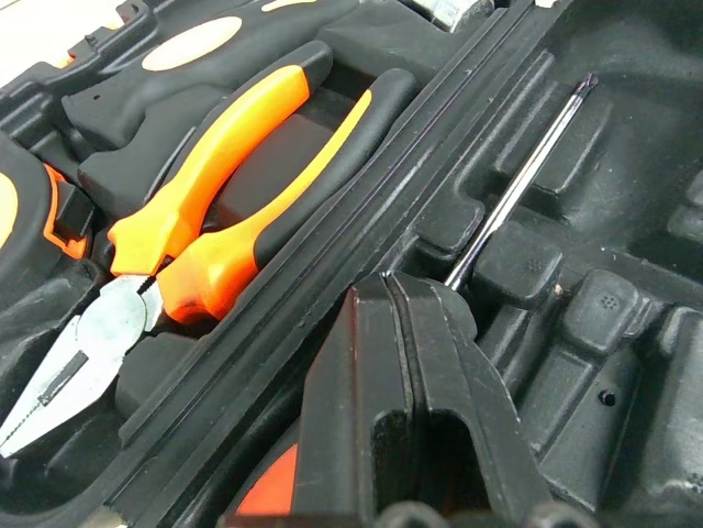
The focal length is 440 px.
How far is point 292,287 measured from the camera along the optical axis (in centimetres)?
10.4

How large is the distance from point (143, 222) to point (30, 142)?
0.067 m

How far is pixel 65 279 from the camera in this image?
11.8 cm

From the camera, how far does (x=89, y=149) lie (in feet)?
0.488

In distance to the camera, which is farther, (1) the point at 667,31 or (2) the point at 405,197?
(1) the point at 667,31

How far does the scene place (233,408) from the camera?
0.303ft

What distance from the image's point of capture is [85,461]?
0.101 m

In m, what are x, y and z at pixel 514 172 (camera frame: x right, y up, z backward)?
(0.049, 0.028, -0.126)

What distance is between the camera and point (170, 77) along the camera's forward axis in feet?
0.465

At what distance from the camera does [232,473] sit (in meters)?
0.092

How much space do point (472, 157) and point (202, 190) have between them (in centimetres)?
7.8

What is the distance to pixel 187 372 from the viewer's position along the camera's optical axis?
0.311 ft

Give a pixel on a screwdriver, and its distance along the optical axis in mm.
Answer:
(515,183), 122 mm

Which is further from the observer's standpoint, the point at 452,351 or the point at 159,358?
the point at 159,358

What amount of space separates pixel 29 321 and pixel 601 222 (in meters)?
0.160

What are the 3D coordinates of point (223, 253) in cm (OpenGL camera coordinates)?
(-3.2, 0.3, -10.9)

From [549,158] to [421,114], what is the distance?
4.1 cm

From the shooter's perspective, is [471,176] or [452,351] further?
[471,176]
